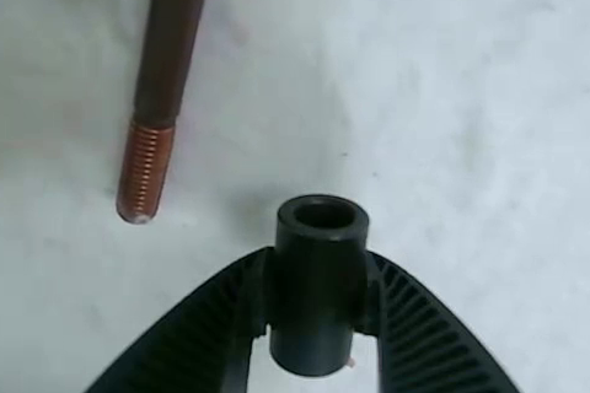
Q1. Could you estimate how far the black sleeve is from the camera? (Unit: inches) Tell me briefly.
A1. The black sleeve sits 4.4 inches from the camera.

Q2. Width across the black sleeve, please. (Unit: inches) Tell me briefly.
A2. Measured across, the black sleeve comes to 0.8 inches.

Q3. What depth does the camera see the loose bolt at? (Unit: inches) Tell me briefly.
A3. The loose bolt is at a depth of 4.5 inches.

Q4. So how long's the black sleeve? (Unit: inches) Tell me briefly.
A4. Based on the photo, the length of the black sleeve is estimated at 1.6 inches.

